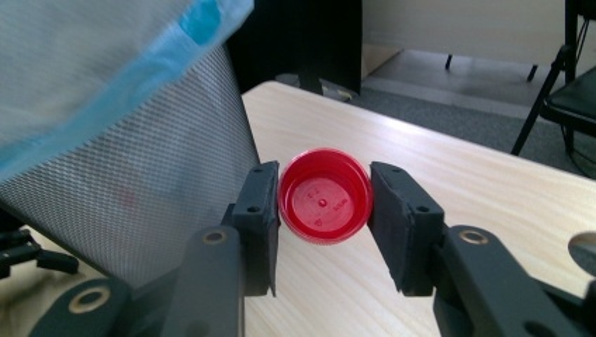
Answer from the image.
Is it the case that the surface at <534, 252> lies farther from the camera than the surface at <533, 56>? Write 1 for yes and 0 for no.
0

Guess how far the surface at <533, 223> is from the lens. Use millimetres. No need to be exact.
Close to 278 mm.

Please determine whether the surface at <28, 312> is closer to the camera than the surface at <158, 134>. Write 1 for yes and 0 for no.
0

